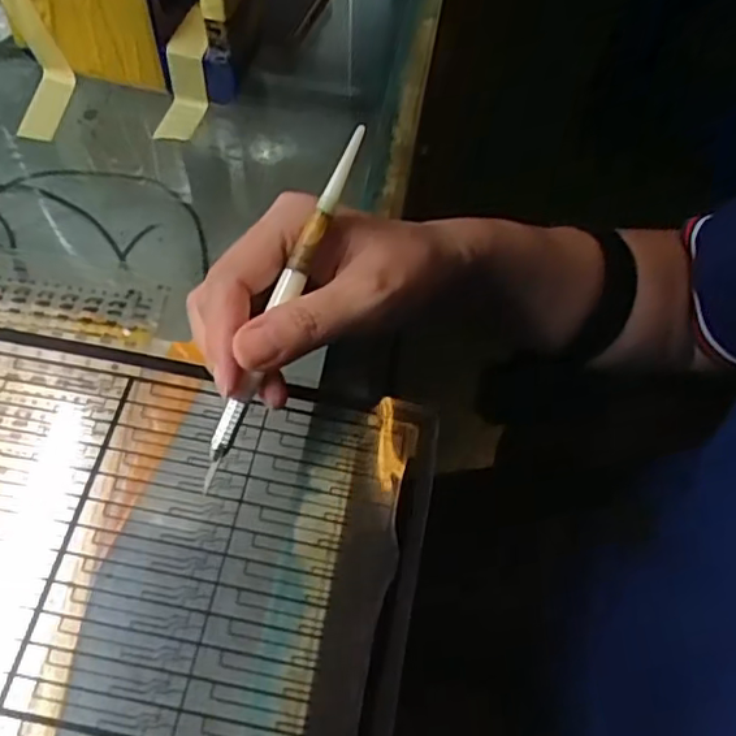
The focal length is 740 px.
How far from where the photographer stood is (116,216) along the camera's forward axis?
0.600 metres

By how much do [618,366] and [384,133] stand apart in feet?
0.617

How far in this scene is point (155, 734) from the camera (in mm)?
253

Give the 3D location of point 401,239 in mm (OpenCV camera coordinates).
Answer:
(14, -53, 304)

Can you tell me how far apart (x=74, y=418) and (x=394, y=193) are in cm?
20.0

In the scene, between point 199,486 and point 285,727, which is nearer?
point 285,727

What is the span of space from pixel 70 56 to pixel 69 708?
34.5 centimetres

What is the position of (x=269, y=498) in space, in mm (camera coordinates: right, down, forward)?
(-40, 53, 300)

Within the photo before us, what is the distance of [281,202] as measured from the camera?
289mm

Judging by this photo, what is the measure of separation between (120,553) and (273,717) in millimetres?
84

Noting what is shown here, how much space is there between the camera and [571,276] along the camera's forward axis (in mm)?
381

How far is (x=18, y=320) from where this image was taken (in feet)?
1.106

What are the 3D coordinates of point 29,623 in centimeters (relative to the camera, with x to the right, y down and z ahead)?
(-12.3, 9.3, 26.9)

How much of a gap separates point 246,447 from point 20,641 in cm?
10.8

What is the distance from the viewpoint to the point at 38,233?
2.076 feet

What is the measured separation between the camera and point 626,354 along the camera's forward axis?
1.364 ft

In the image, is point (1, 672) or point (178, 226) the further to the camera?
point (178, 226)

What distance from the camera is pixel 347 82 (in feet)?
2.274

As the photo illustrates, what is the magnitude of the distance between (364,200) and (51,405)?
7.33 inches

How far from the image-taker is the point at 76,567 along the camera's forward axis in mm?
280

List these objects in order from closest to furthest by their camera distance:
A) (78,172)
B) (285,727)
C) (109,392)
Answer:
1. (285,727)
2. (109,392)
3. (78,172)

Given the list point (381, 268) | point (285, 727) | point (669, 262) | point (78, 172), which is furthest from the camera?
point (78, 172)
